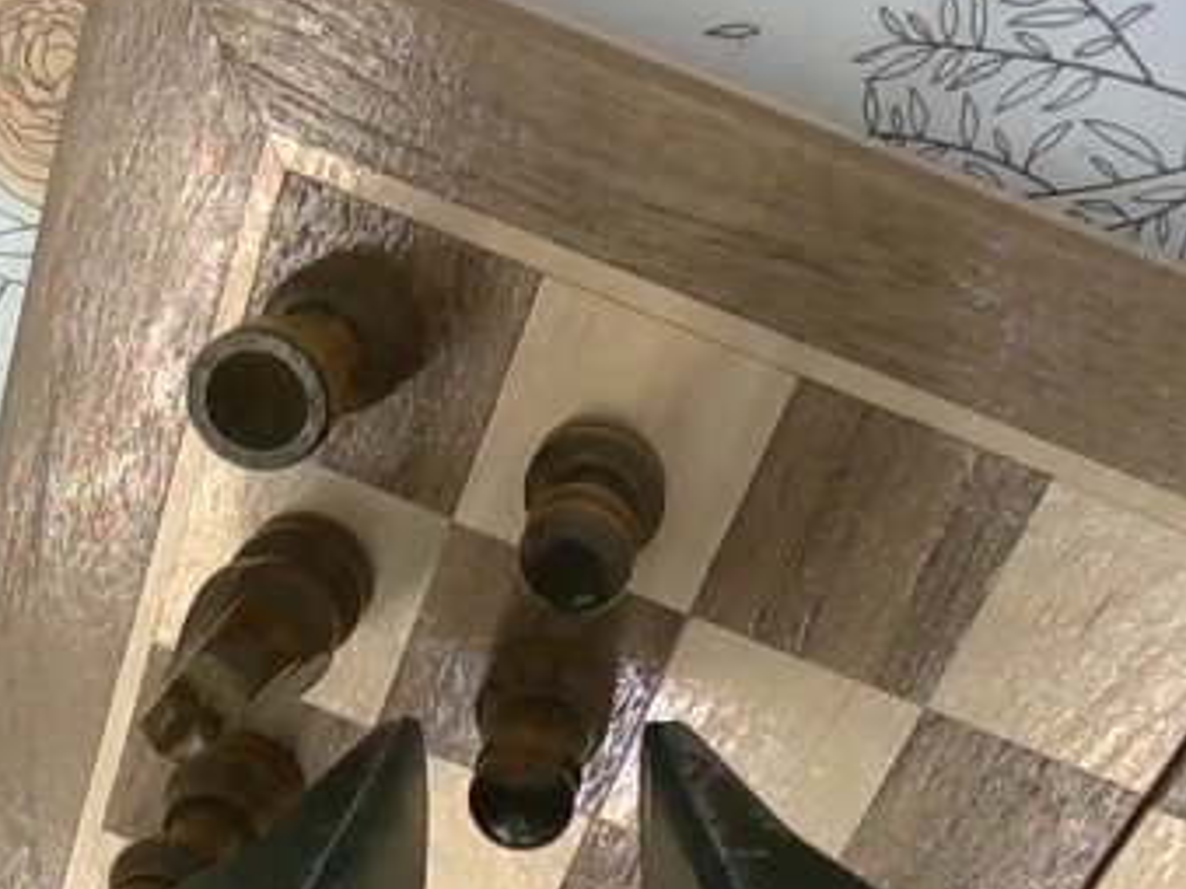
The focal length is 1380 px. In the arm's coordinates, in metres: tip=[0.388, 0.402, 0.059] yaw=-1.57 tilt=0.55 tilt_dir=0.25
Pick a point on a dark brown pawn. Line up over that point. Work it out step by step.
Dark brown pawn: pixel (334, 337)
Spot straight below the gripper: (522, 760)
Error right in the image ≈ -0.018 m
Error up in the image ≈ 0.046 m
Image right, in the arm's axes = (cos(yaw), sin(yaw)) = (cos(-1.57), sin(-1.57)) = (0.001, -1.000)
Image up, in the arm's axes = (-sin(yaw), cos(yaw)) = (1.000, 0.001)
Move = error right · image right + error up · image up = -0.018 · (0.001, -1.000) + 0.046 · (1.000, 0.001) = (0.046, 0.018) m
New position = tip + move = (0.388, 0.402) + (0.046, 0.018) = (0.434, 0.420) m
Distance to move = √(0.046² + 0.018²) = 0.049 m
Lined up already (within 0.02 m)? 0.049 ≥ 0.02, so no
